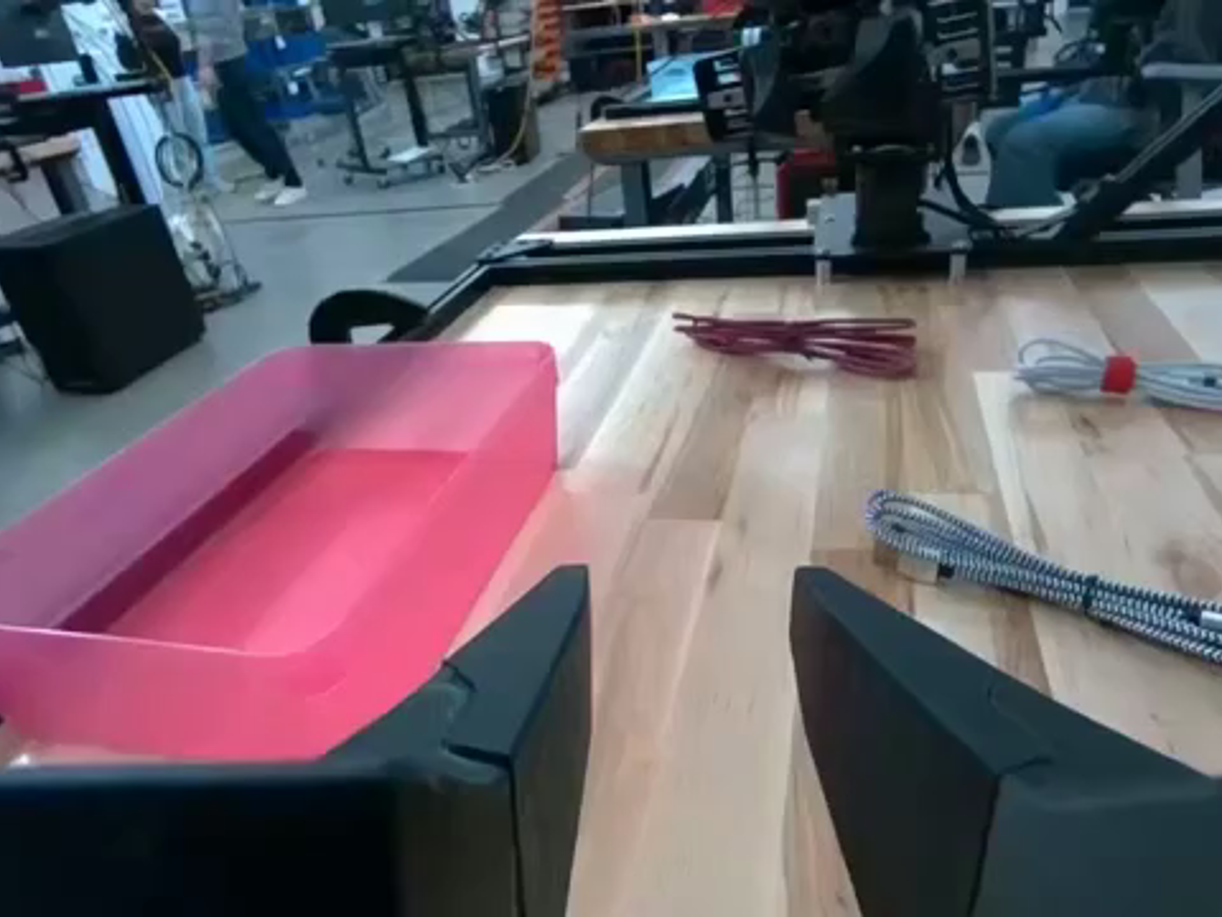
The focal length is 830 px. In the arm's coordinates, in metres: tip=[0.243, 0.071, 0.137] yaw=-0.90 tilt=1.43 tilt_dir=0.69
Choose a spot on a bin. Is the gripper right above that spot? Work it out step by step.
Bin: pixel (253, 551)
Where the gripper would land: below the picture
Error right in the picture ≈ -0.228 m
Error up in the picture ≈ 0.259 m
Picture right, in the arm's axes = (cos(yaw), sin(yaw)) = (cos(-0.90), sin(-0.90)) = (0.622, -0.783)
Picture up, in the arm's axes = (-sin(yaw), cos(yaw)) = (0.783, 0.622)
Move = error right × picture right + error up × picture up = -0.228 × (0.622, -0.783) + 0.259 × (0.783, 0.622) = (0.061, 0.340) m
Goal = tip + move = (0.243, 0.071) + (0.061, 0.340) = (0.304, 0.411) m
Length of the move = √(0.061² + 0.340²) = 0.345 m
Lined up (within 0.02 m)? 0.345 ≥ 0.02, so no
